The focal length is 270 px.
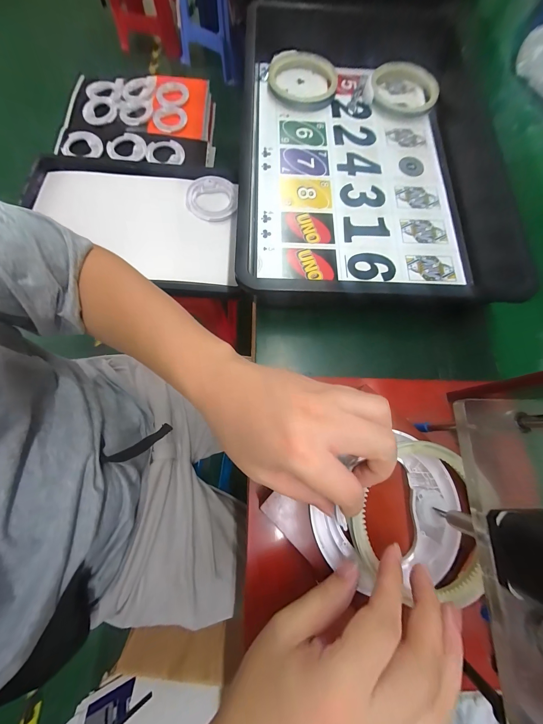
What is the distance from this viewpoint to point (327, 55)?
1.711ft

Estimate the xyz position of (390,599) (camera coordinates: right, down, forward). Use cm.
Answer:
(7.6, 15.1, 16.9)

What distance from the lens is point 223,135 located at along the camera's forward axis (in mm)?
1190

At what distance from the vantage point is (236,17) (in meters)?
1.249

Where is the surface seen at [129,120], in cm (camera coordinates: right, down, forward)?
(-57.1, -96.6, 106.8)

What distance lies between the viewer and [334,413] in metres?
0.180

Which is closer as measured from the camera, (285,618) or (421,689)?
(421,689)

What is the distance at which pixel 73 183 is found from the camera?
2.339 feet

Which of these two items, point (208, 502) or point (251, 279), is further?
point (208, 502)

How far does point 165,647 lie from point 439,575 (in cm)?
75.7

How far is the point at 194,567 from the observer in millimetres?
428

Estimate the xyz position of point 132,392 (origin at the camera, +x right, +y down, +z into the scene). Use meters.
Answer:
(-0.235, 0.051, 0.452)

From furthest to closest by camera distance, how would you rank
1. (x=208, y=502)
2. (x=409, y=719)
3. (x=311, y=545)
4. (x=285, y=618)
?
(x=208, y=502)
(x=311, y=545)
(x=285, y=618)
(x=409, y=719)

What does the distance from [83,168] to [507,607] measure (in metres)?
1.052

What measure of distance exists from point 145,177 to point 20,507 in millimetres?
777

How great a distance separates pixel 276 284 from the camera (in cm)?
30.2

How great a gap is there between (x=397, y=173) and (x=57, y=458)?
0.635 meters

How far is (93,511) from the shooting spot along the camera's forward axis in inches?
12.31

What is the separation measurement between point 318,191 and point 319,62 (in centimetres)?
28.9

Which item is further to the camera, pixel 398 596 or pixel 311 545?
pixel 311 545

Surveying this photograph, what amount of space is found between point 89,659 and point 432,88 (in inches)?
71.23

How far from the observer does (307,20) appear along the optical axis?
476mm

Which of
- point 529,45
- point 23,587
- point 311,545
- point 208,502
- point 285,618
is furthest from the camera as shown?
point 529,45
